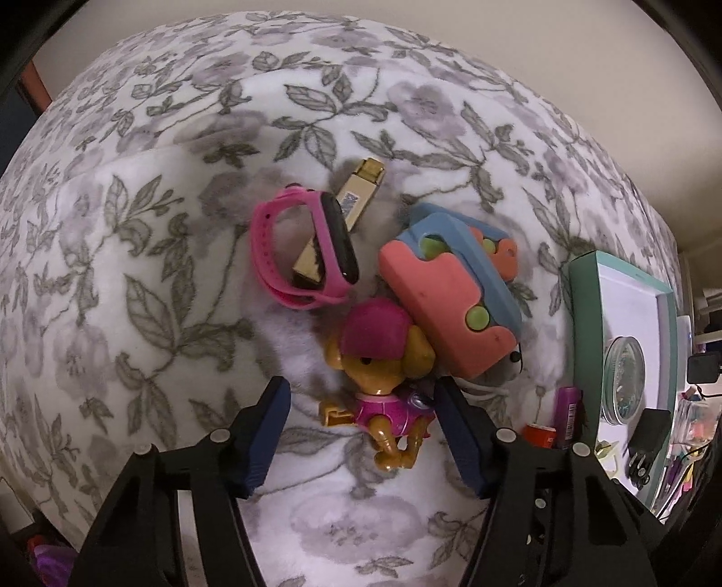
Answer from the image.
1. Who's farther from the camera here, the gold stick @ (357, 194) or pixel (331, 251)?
gold stick @ (357, 194)
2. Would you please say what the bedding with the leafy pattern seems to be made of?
It seems to be made of soft fabric.
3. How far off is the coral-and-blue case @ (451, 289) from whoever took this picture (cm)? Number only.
11.1
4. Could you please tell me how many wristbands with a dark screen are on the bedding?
There is one wristband with a dark screen on the bedding.
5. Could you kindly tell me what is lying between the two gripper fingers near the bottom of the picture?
It is a small toy figure of an animal with a pink head covering and a pink outfit.
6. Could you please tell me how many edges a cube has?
A cube has twelve edges.
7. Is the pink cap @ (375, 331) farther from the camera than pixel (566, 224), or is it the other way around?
pixel (566, 224)
